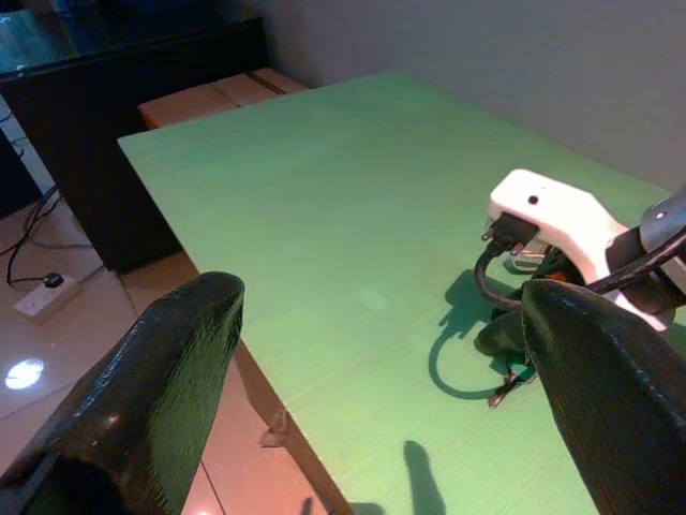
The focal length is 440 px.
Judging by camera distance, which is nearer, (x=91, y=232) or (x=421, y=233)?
(x=421, y=233)

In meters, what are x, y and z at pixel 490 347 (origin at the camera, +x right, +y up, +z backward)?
(0.102, -0.061, -0.309)

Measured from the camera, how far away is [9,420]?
822mm

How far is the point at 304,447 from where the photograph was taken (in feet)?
0.88

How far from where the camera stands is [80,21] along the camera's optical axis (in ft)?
3.01

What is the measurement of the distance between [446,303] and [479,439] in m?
0.11

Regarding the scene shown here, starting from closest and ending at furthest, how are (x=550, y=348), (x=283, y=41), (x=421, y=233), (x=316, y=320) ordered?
(x=550, y=348), (x=316, y=320), (x=421, y=233), (x=283, y=41)

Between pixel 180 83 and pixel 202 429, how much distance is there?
37.56 inches

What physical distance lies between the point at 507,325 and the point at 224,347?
24.6 cm

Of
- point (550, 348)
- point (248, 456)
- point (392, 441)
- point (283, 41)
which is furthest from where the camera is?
point (283, 41)

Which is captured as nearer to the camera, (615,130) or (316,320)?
(316,320)

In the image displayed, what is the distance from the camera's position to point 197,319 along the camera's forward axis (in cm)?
7.4

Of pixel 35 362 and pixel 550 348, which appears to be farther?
pixel 35 362

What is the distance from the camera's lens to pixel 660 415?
5.9 centimetres

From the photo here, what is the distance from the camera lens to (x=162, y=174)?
0.47 metres

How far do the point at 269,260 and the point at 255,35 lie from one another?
0.75 m

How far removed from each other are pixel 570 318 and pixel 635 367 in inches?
0.66

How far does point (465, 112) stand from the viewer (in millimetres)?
591

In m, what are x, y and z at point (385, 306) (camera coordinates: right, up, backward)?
(0.030, -0.035, -0.339)

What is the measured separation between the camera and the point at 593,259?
0.715ft

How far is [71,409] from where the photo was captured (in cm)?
5.8

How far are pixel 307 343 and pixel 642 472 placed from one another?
263 mm

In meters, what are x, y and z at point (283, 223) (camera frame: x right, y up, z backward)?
(-0.061, 0.036, -0.412)
